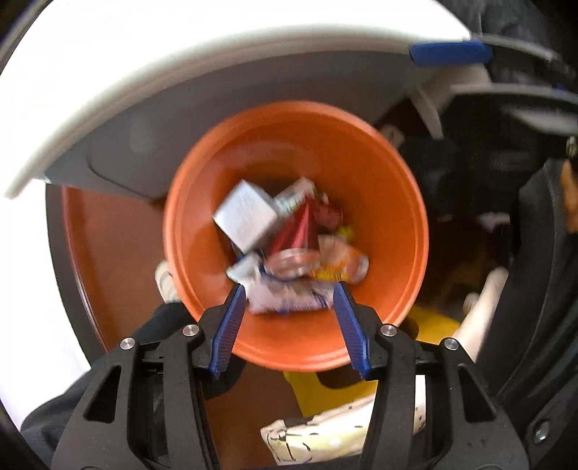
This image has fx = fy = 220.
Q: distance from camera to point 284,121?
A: 7.4 inches
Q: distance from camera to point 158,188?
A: 12.8 inches
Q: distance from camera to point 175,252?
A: 6.5 inches
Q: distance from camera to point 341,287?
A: 4.2 inches
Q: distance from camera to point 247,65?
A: 5.1 inches
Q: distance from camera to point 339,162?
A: 9.8 inches
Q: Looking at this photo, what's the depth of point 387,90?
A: 9.7 inches
